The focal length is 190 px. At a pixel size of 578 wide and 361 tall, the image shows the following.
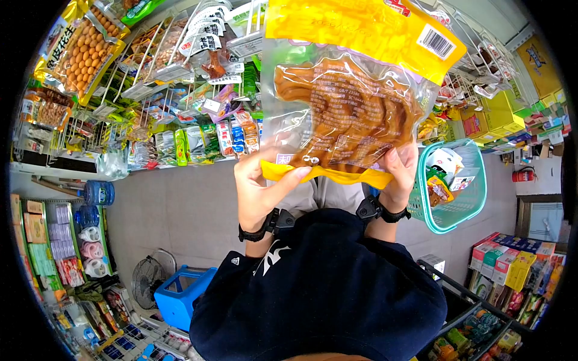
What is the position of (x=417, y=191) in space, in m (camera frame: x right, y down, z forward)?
(0.436, 0.049, 0.544)

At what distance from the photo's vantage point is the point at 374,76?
0.124m

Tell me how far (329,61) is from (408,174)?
0.152m

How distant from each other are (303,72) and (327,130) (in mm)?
58

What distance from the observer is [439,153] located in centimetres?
49.0

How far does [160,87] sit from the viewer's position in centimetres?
57.7

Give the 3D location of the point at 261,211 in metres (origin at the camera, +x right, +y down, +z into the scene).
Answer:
(-0.039, 0.041, 0.221)

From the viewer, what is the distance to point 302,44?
0.335 ft

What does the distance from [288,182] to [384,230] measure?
0.258 metres

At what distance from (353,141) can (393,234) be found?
28.9cm

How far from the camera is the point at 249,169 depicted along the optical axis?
20.2 centimetres

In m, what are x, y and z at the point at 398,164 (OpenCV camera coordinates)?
(0.117, -0.015, 0.182)

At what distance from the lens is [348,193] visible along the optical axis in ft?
1.941

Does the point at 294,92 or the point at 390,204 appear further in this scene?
the point at 390,204

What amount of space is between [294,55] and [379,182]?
194mm

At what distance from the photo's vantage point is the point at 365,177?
0.752 feet

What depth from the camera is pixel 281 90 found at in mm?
133

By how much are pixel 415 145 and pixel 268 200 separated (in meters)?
0.186

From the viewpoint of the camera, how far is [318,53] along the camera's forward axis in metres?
0.111
